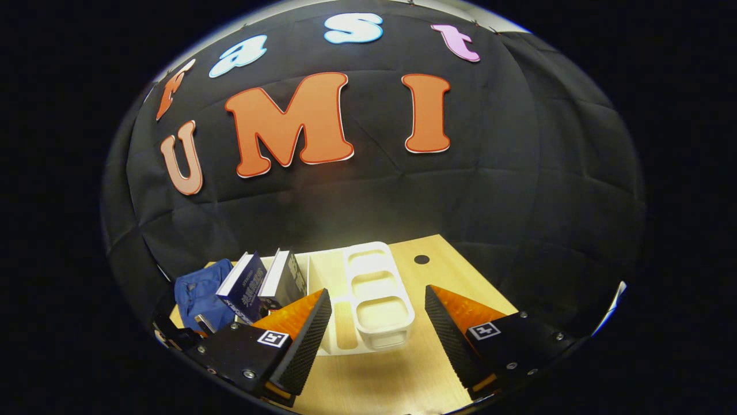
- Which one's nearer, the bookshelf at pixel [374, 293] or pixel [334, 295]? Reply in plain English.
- The bookshelf at pixel [374, 293] is closer to the camera.
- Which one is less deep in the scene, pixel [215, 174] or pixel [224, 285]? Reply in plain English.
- It looks like pixel [224, 285] is nearer.
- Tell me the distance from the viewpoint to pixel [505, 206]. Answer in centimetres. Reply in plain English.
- Pixel [505, 206] sits about 62.7 cm away.
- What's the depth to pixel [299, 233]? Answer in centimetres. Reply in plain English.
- Roughly 61.9 cm from the viewpoint.
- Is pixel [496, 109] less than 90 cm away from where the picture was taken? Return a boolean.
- true
